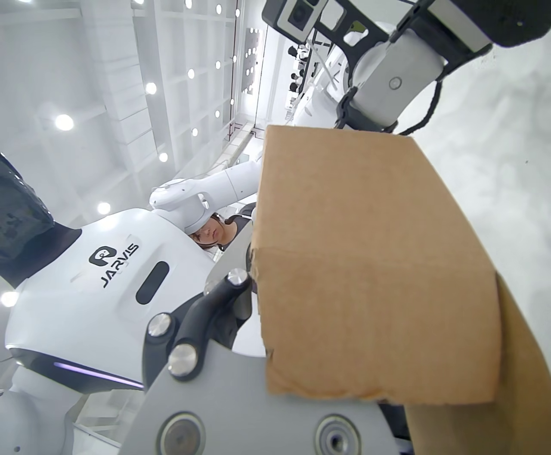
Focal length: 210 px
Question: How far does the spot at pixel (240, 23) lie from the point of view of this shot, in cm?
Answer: 577.8 centimeters

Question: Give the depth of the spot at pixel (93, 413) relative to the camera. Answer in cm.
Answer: 342.6 centimeters

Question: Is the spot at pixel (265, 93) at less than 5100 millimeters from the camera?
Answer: Nope

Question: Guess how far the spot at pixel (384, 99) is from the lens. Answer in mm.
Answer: 148 millimeters

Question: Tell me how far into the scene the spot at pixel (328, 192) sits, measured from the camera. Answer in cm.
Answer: 7.5 centimeters

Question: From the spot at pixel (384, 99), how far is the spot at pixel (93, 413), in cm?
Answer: 607.8 centimeters

